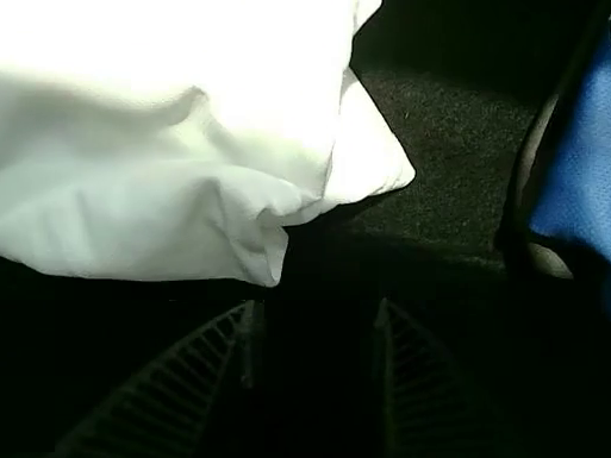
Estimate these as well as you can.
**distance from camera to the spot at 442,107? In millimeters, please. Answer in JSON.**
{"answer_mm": 222}

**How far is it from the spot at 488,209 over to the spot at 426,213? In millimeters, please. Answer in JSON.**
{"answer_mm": 26}

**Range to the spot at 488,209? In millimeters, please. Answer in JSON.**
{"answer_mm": 233}

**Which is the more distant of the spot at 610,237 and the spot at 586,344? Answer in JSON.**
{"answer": "spot at 586,344"}

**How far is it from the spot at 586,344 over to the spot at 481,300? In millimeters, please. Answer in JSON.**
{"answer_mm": 51}

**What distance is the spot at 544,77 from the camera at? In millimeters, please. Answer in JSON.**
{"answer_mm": 219}

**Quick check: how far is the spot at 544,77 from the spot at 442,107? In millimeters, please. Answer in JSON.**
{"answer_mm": 40}

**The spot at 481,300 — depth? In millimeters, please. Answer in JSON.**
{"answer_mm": 242}

